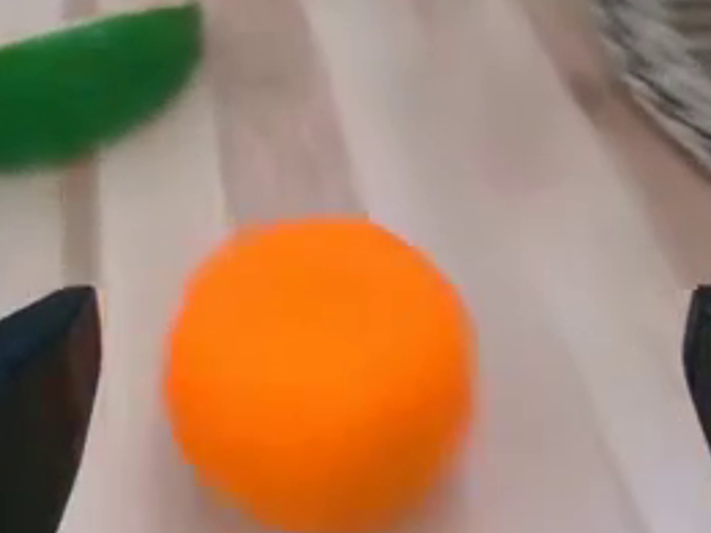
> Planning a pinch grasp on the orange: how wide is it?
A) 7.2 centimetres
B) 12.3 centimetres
A
